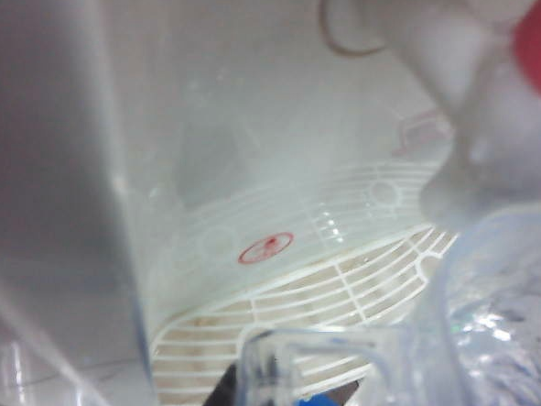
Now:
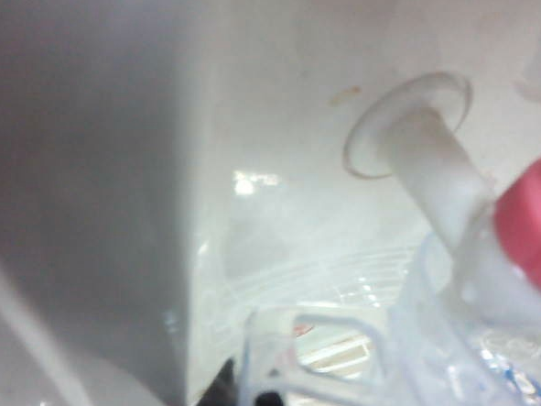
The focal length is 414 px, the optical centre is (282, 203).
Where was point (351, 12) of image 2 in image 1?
out of view
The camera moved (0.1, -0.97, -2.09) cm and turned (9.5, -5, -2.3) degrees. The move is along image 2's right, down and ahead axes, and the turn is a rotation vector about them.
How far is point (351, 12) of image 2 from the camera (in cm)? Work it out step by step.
In image 1: out of view, so can't triangulate
Estimated depth ≈ 7.4 cm
